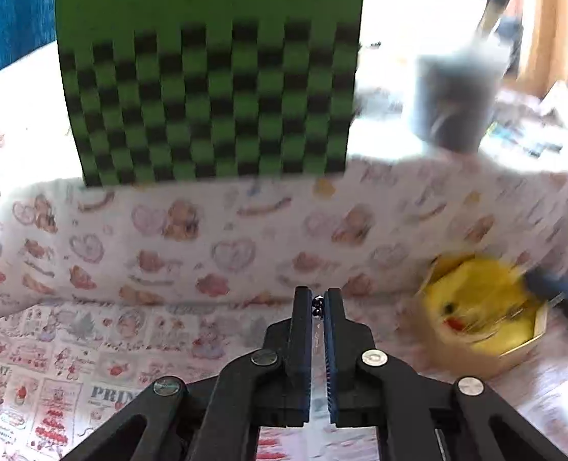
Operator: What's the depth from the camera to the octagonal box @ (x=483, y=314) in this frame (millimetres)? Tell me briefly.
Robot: Its depth is about 248 mm.
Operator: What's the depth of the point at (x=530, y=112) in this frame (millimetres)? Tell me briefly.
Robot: Its depth is about 319 mm.
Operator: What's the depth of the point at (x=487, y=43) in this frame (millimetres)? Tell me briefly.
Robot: Its depth is about 189 mm.
